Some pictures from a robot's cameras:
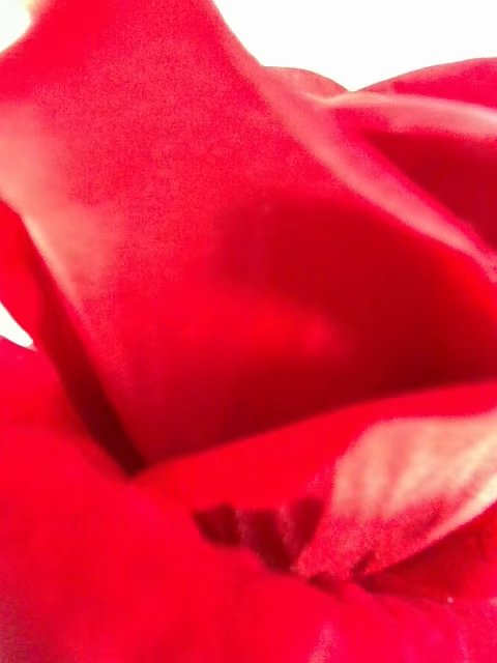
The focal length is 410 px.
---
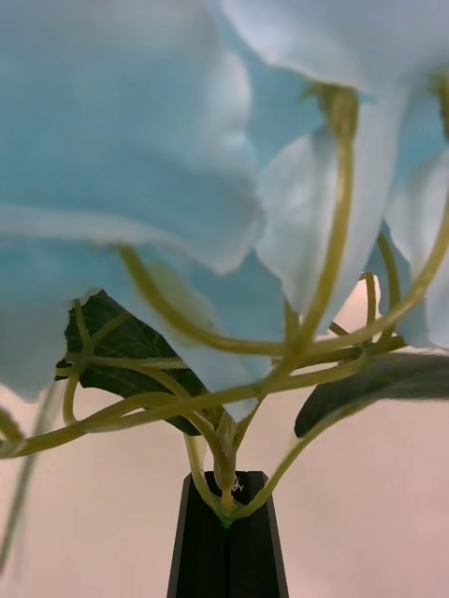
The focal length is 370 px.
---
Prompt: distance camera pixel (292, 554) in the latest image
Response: 7.7 inches.

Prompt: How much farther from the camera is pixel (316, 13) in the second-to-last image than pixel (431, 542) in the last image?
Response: 2.5 inches.

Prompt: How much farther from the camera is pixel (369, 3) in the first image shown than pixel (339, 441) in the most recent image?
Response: 2.2 inches.

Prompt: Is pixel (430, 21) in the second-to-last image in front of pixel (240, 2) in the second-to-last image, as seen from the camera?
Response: No.

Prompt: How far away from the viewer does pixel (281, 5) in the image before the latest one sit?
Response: 8.8 inches.

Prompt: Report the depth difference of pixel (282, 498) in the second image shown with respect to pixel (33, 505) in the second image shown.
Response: -2.7 inches.

